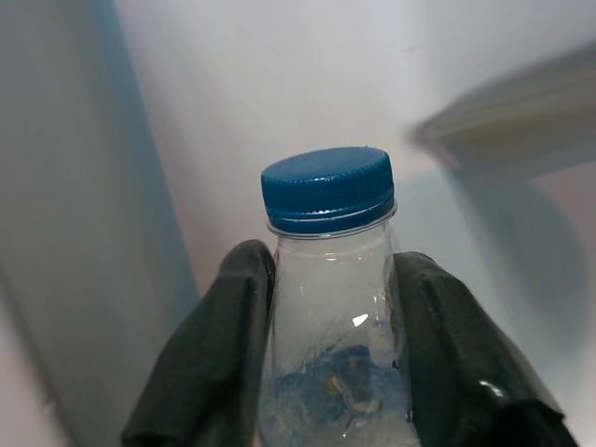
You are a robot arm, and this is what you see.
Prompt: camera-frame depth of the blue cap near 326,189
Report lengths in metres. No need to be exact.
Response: about 0.08 metres

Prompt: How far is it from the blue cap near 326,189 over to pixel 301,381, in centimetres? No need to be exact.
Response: about 5 centimetres

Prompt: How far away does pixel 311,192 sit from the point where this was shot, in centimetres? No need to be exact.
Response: about 8 centimetres

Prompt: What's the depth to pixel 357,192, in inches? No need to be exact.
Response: about 3 inches

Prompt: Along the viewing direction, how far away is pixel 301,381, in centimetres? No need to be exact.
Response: about 10 centimetres

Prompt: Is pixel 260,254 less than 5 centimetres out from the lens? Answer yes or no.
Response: no

